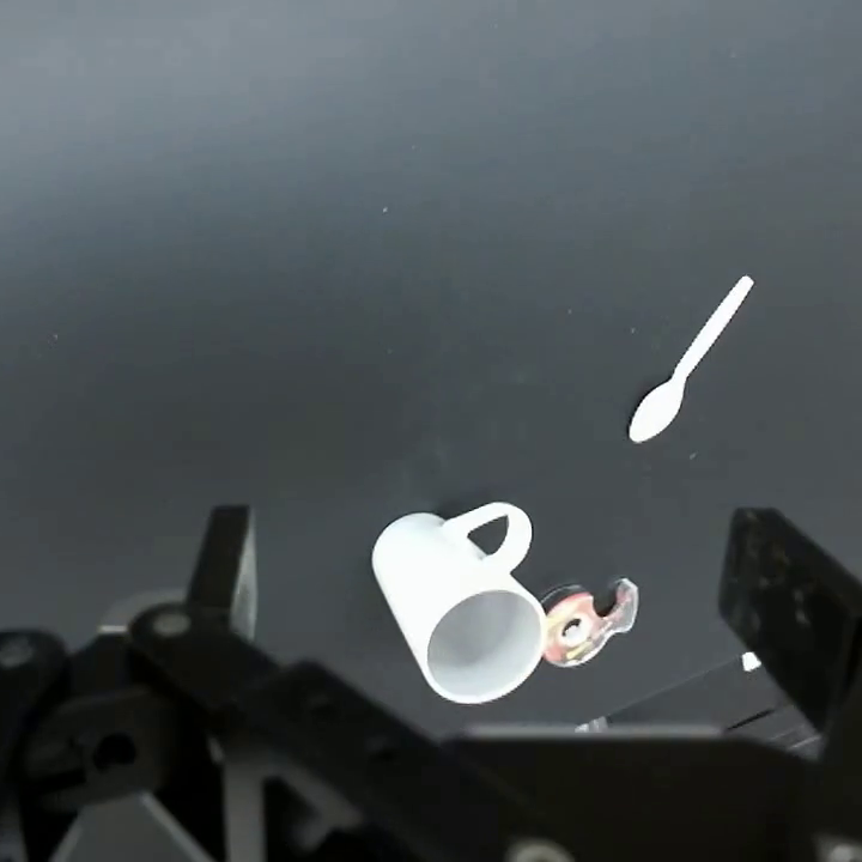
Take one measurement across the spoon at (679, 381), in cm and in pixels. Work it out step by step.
Physical size ≈ 12.7 cm
Endpoints: (632, 441), (738, 309)
Size in the image = √((738 - 632)² + (441 - 309)²) = 169 px
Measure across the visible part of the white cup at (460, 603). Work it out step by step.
Physical size ≈ 12.8 cm
Endpoints: (448, 520), (475, 703)
Size in the image = √((475 - 448)² + (703 - 520)²) = 185 px
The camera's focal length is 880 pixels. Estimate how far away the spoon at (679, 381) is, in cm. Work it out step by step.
Depth = focal length × physical size / size in the image = 880 × 12.7 / 169 = 66.1 cm
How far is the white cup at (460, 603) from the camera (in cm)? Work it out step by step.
Depth = focal length × physical size / size in the image = 880 × 12.8 / 185 = 60.9 cm
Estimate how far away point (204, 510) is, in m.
0.62
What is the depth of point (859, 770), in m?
0.08
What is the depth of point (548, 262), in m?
0.62
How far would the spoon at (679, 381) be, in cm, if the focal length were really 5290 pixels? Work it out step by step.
Depth = focal length × physical size / size in the image = 5290 × 12.7 / 169 = 397.5 cm
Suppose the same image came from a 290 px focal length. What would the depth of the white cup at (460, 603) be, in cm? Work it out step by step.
Depth = focal length × physical size / size in the image = 290 × 12.8 / 185 = 20.1 cm
